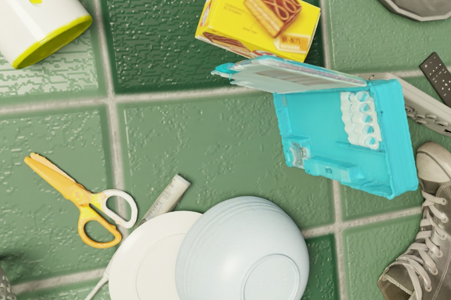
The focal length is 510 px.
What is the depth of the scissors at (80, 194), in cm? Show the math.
Edges: (24, 161), (137, 211)
True span parallel to the image plane ≈ 12.5 cm
Apparent span = sqrt((137 - 24)^2 + (211 - 161)^2) = 124 px
Distance from the camera = focal length * true span / apparent span = 510 * 12.5 / 124 = 51.4 cm
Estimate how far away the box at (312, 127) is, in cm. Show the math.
Edges: (211, 73), (405, 109)
True span parallel to the image plane ≈ 18.6 cm
Apparent span = sqrt((405 - 211)^2 + (109 - 73)^2) = 197 px
Distance from the camera = focal length * true span / apparent span = 510 * 18.6 / 197 = 48.2 cm
